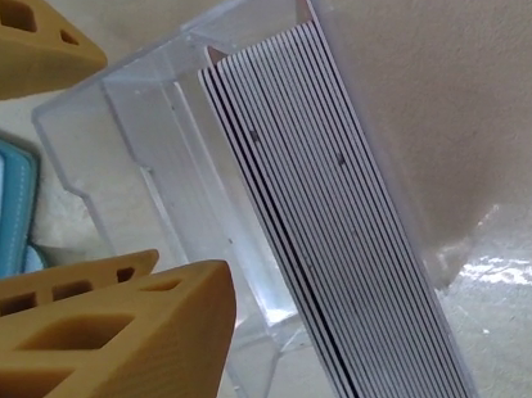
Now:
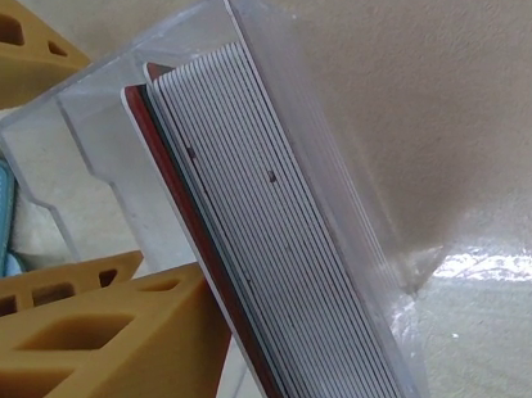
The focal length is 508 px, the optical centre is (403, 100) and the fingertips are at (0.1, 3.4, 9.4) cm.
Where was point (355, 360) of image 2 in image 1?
[419, 345]
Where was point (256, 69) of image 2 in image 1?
[329, 50]
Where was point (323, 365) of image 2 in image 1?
[385, 350]
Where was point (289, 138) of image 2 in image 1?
[361, 121]
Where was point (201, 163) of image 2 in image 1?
[264, 146]
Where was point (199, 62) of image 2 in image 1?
[268, 43]
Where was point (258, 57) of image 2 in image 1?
[330, 38]
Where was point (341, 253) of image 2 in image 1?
[409, 237]
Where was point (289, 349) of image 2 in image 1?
[351, 335]
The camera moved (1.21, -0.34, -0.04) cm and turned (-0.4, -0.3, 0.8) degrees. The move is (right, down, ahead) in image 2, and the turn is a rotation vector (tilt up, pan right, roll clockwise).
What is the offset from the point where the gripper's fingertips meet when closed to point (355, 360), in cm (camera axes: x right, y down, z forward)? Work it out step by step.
Same point in image 1: (419, 345)
Lens distortion: small
Corrected for the turn = (419, 345) rotated by (0.4, 0.3, -0.8) degrees = (425, 340)
Parallax in x = 425 - 355 = 70 px
Pixels from centre = 425 - 403 = 22 px
Depth = (focal length * move right - pixels from centre * move ahead) / parallax = (508 * 1.21 - 22 * (-0.04)) / 70 = (614.68 - (-0.88)) / 70 = 615.56 / 70 = 8.8 cm
Right of the camera = (x - centre x) * depth / focal length = (355 - 403) * 8.8 / 508 = -0.8 cm
Down from the camera = (y - centre y) * depth / focal length = (360 - 100) * 8.8 / 508 = 4.5 cm
Offset = (right, down, depth) - fingertips = (-0.8, 4.5, 8.8) - (0.1, 3.4, 9.4) = (-0.9, 1.1, -0.6) cm
Between the fingers? yes
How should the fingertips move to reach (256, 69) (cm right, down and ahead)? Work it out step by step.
Same point in image 1: (329, 50)
Lens distortion: small
Corrected for the turn = (329, 50) rotated by (0.4, 0.3, -0.8) degrees = (331, 47)
Parallax in x = 331 - 256 = 75 px
Pixels from centre = 331 - 403 = -72 px
Depth = (focal length * move right - pixels from centre * move ahead) / parallax = (508 * 1.21 - (-72) * (-0.04)) / 75 = (614.68 - 2.88) / 75 = 611.8 / 75 = 8.2 cm
Right of the camera = (x - centre x) * depth / focal length = (256 - 403) * 8.2 / 508 = -2.4 cm
Down from the camera = (y - centre y) * depth / focal length = (69 - 100) * 8.2 / 508 = -0.5 cm
Offset = (right, down, depth) - fingertips = (-2.4, -0.5, 8.2) - (0.1, 3.4, 9.4) = (-2.5, -3.9, -1.2) cm
Between the fingers? no
